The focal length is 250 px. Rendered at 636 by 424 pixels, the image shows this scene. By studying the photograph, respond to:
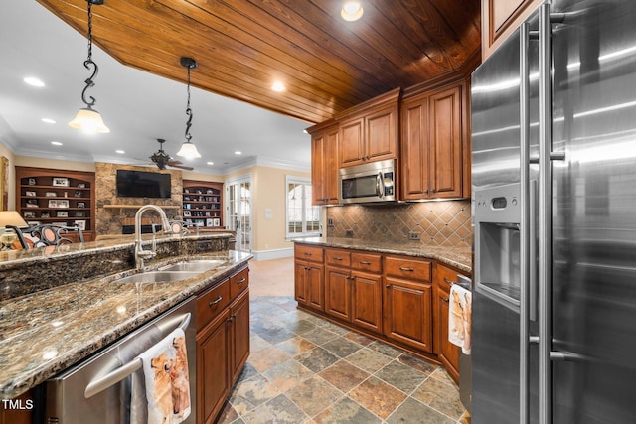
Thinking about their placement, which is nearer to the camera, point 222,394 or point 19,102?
point 222,394

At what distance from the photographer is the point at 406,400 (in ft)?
5.59

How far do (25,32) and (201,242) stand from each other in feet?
7.84

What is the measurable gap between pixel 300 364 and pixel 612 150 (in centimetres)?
224

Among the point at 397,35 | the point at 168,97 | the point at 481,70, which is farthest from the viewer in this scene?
the point at 168,97

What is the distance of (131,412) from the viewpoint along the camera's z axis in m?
0.82

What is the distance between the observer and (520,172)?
2.38ft

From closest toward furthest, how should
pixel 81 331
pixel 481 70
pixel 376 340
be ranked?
pixel 81 331 < pixel 481 70 < pixel 376 340

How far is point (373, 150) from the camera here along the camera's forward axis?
292cm

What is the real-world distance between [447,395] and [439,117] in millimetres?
2307

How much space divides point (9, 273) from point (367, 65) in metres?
2.76

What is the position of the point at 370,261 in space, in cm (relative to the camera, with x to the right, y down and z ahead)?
(52, 49, 251)

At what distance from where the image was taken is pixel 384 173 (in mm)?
2771

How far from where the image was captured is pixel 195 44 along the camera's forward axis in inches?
80.6

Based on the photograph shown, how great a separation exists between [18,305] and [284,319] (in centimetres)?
234

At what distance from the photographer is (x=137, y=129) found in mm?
4891

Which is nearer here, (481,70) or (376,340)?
(481,70)

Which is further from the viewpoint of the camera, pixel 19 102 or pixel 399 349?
pixel 19 102

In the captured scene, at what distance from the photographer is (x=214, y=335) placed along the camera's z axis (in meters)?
1.45

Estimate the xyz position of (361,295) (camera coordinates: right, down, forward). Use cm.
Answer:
(44, 86, 260)

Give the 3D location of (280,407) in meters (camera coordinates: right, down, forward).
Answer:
(-0.24, 1.27, 1.64)

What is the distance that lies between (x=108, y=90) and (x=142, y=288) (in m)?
3.38

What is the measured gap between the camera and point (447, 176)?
94.0 inches
